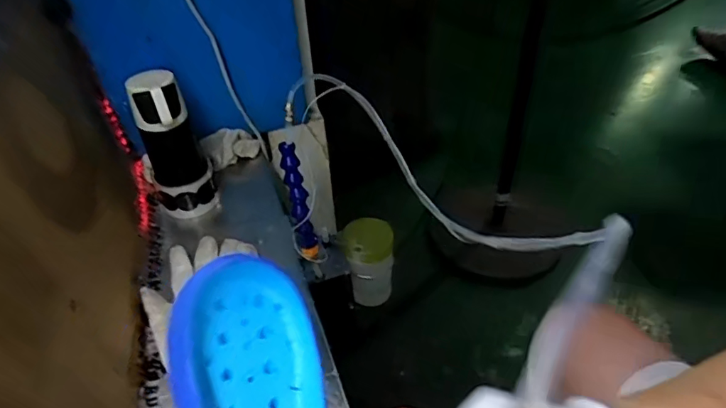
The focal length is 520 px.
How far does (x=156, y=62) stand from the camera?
74.5cm

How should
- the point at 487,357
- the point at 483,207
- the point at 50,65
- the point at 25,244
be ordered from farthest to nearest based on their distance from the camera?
the point at 483,207 > the point at 487,357 > the point at 50,65 > the point at 25,244

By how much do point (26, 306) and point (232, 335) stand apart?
193mm

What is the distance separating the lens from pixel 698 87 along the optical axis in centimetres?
229.4

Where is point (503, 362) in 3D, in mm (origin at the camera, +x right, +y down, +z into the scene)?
(350, 397, 1288)

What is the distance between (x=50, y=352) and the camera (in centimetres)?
39.0

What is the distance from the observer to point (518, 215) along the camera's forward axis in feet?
5.931

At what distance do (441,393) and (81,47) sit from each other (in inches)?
40.74

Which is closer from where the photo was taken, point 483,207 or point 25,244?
point 25,244

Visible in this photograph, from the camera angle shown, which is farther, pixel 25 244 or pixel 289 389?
pixel 25 244

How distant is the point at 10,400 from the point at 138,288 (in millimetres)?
301

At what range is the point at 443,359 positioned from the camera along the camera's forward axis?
1.297 meters

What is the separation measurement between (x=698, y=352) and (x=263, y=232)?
51.24 inches

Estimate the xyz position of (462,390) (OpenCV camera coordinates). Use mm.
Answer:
(244, 456, 1261)

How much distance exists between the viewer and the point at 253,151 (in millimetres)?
836

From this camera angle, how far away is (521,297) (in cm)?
136.3

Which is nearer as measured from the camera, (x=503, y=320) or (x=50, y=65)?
(x=50, y=65)

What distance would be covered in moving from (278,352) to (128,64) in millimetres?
606

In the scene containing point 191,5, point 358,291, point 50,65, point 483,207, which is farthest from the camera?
point 483,207

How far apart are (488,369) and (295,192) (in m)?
0.842

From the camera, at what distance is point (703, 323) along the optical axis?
1438mm

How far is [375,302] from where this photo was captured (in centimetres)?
81.5

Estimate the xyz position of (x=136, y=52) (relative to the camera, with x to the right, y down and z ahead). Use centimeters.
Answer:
(-32.0, -21.4, 72.9)
